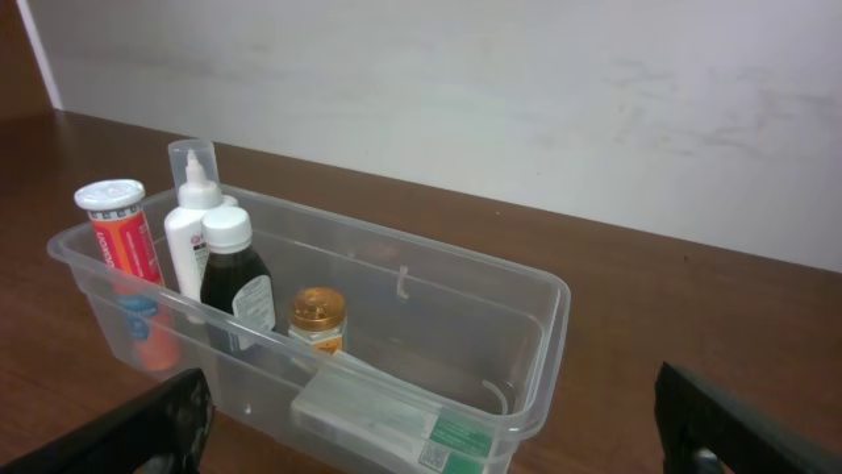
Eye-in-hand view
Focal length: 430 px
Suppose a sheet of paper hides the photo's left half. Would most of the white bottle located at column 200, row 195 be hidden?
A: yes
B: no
A
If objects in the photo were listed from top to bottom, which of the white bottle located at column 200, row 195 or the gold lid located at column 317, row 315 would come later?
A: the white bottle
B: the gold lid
B
